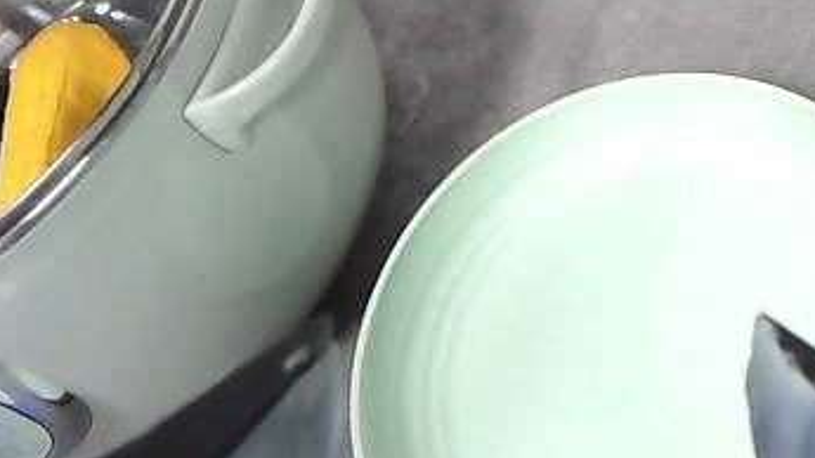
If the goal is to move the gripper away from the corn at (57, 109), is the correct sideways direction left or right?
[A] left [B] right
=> [B] right
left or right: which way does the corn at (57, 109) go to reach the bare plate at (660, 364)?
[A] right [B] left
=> [A] right
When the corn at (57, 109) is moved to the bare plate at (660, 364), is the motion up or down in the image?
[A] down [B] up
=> [A] down
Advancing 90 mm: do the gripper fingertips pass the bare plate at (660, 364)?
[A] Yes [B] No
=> [B] No
